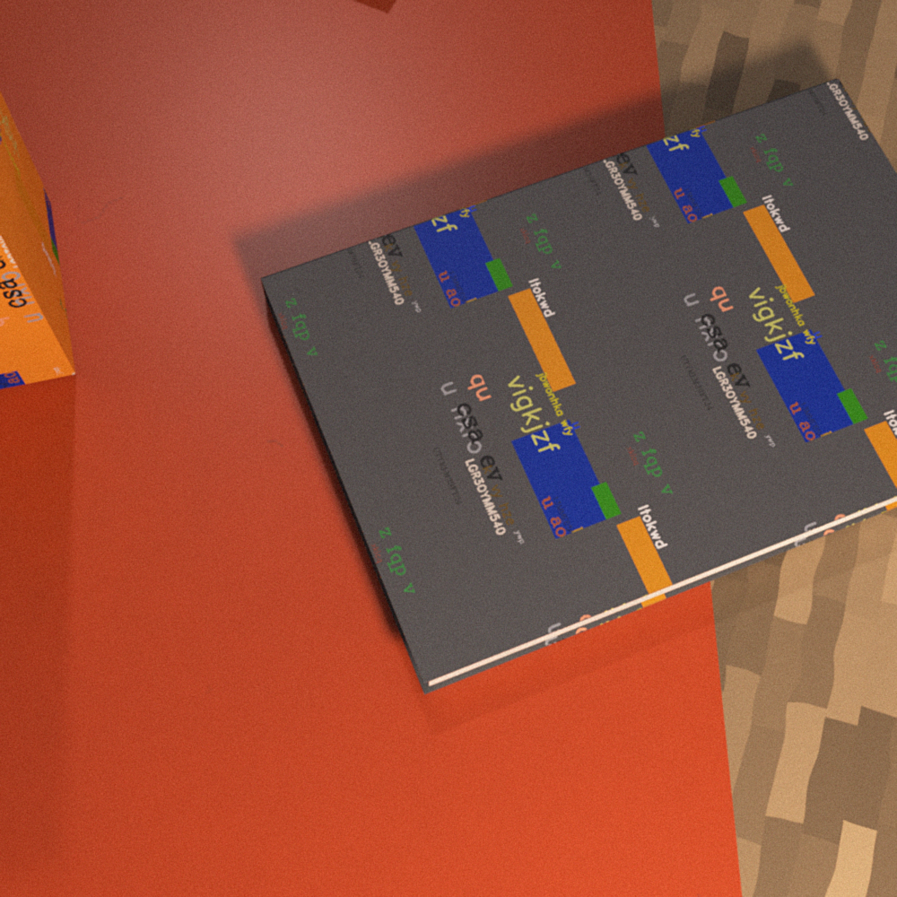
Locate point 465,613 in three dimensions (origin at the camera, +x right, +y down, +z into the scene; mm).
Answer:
(5, 45, 395)

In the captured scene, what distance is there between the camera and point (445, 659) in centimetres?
39.0

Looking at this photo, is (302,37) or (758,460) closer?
(758,460)

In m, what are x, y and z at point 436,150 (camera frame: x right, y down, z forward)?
(-0.004, -0.095, 0.468)

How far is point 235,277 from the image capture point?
1.477ft

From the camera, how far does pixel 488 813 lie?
0.388 meters

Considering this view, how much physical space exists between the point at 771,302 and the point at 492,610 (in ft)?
0.411

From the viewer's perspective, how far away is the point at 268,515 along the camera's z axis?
420 mm

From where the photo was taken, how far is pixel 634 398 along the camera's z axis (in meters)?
0.420

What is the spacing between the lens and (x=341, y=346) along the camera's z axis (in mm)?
426

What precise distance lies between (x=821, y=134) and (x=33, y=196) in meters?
0.239

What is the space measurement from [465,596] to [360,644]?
3.3 cm

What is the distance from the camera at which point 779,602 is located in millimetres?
411

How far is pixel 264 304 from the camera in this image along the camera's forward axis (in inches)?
17.58

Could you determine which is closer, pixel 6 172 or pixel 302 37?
pixel 6 172

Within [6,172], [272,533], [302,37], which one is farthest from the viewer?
[302,37]

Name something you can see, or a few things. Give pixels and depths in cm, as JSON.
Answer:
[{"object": "book", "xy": [610, 378], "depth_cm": 42.2}]

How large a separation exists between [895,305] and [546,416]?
109 millimetres
